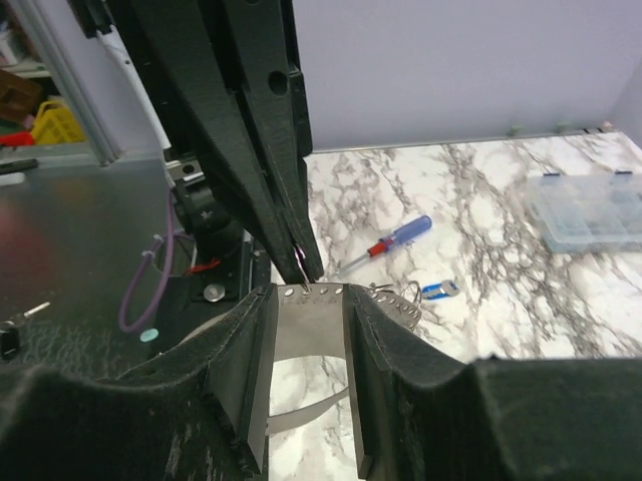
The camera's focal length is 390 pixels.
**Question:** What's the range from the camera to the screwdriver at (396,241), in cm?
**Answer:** 59.6 cm

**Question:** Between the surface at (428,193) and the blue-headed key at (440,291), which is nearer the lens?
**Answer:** the blue-headed key at (440,291)

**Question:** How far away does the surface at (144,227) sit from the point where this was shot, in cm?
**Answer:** 65.4 cm

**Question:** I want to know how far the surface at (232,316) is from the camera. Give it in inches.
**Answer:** 4.3 in

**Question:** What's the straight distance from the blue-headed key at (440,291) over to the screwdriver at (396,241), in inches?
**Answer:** 3.9 in

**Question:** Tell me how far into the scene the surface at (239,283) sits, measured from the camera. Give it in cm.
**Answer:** 56.3 cm

